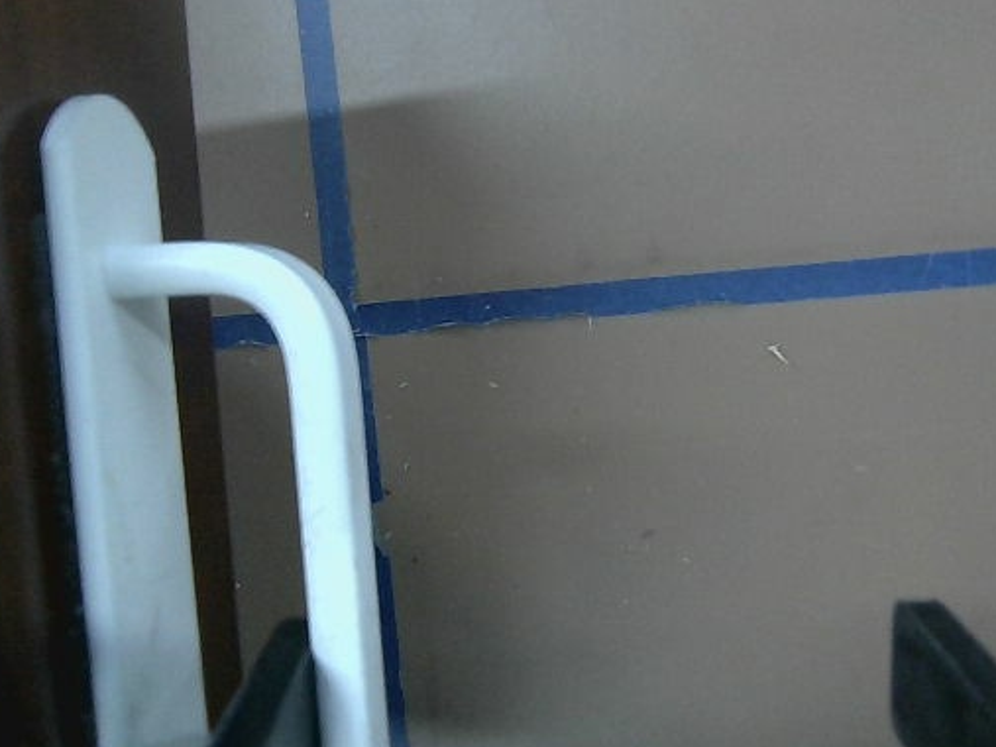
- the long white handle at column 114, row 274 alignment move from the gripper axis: left by 7 centimetres; up by 6 centimetres
